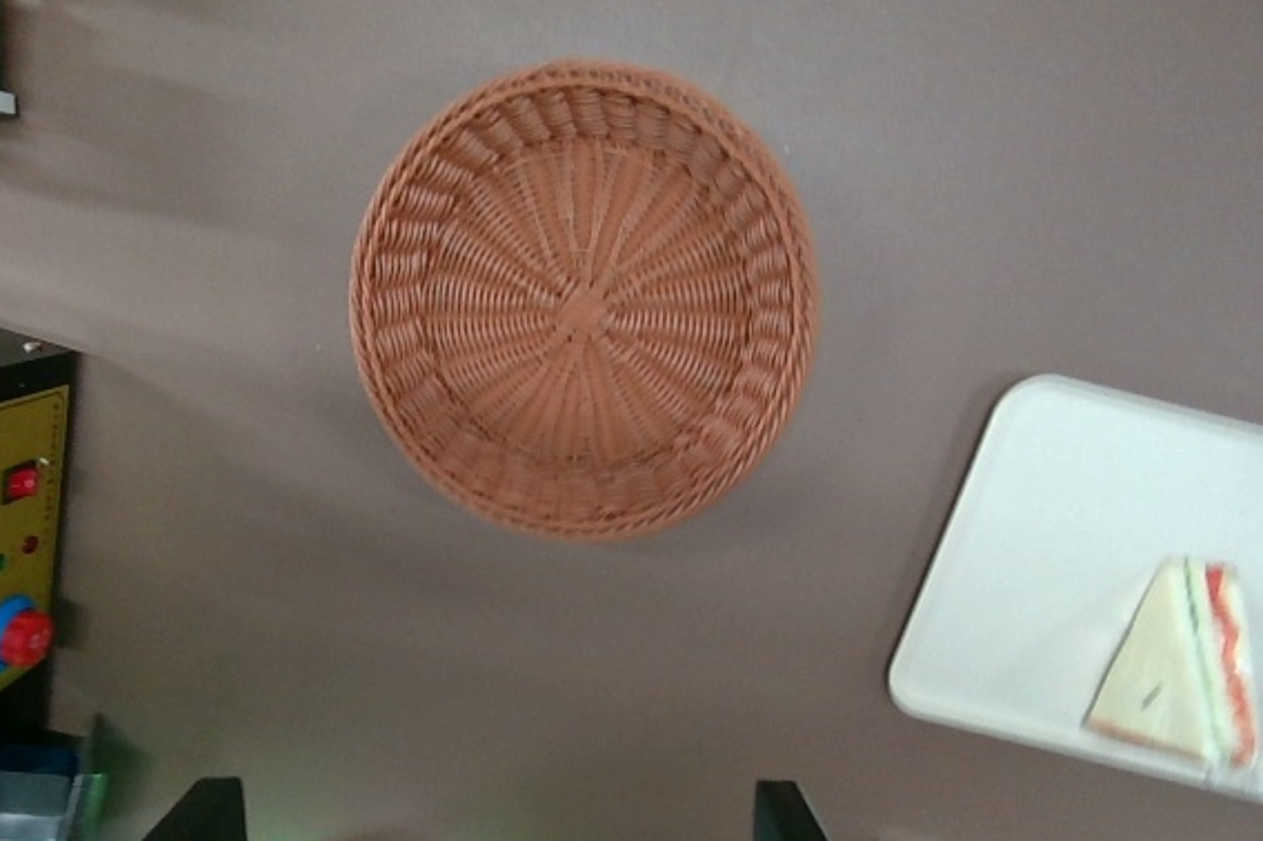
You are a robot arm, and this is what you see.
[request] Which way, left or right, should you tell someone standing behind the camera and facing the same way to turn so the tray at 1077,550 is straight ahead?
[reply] right
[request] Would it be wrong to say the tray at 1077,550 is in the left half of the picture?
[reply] yes
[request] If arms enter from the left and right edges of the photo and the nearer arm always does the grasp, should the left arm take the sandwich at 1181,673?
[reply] no
